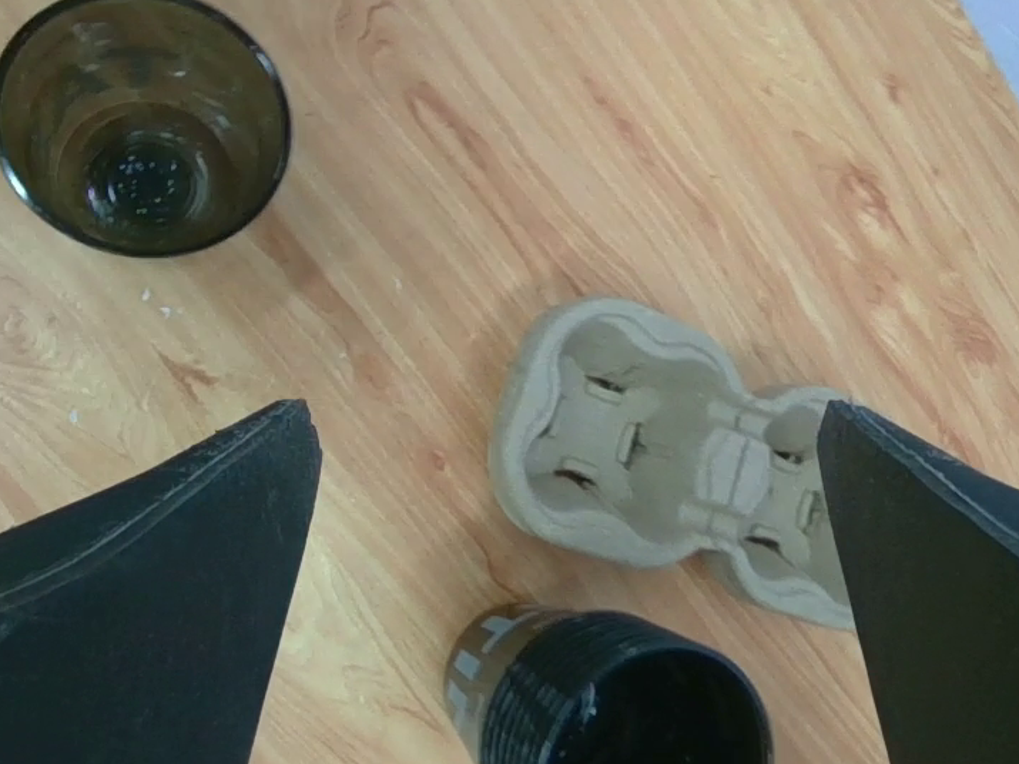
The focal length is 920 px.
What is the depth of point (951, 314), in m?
0.557
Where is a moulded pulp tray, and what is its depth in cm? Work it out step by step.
Pixel: (667, 461)
Endpoints: (663, 564), (727, 356)
Size in pixels = √((727 - 663)² + (564 - 356)²) = 218 px
Actual size ≈ 9.4 cm
Depth = focal length · actual size / size in pixels = 920 · 9.4 / 218 = 39.7 cm
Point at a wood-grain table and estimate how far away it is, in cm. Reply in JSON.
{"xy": [573, 63], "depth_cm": 46.5}
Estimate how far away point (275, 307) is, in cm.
39.3
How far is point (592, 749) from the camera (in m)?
0.350
